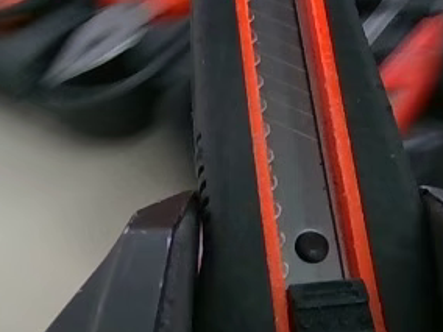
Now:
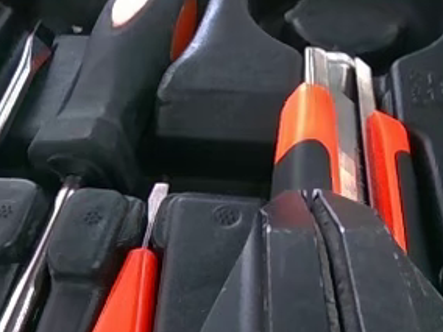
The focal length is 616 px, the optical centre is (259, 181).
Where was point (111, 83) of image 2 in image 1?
out of view
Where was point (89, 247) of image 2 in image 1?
[426, 4]
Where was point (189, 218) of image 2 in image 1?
out of view
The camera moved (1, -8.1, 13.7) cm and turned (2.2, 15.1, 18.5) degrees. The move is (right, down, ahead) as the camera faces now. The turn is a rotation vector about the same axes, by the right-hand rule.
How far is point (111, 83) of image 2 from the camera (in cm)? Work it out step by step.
In image 1: out of view, so can't triangulate
Estimated depth ≈ 14.6 cm
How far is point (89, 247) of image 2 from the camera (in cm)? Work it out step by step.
In image 1: (426, 4)
Lens distortion: small
Corrected for the turn = (426, 4) rotated by (-2.2, -15.1, -18.5) degrees = (203, 16)
Shift in y = 16 - 247 = -231 px
Pixels from centre = 16 - 181 = -165 px
Depth = (focal length * move down - pixels from centre * move ahead) / shift = (616 * (-8.1) - (-165) * 13.7) / (-231) = (-4989.6 - (-2260.5)) / (-231) = -2729.1 / (-231) = 11.8 cm
